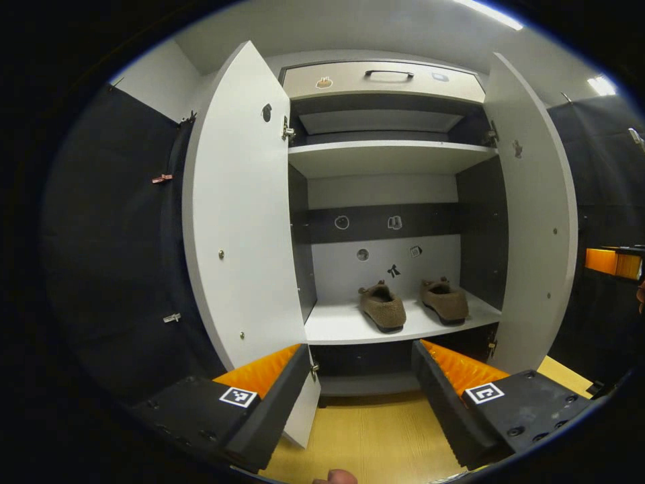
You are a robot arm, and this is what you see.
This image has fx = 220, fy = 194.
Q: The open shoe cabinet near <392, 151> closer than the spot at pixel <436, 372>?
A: No.
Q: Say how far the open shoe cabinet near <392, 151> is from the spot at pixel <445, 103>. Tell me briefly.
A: 0.227m
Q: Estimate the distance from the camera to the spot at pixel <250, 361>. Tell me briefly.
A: Looks like 0.199m.
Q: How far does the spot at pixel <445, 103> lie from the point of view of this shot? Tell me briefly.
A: Somewhere near 0.357m.
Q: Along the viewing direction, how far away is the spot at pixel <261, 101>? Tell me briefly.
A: 0.255m from the camera.
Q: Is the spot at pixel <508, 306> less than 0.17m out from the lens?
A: No.
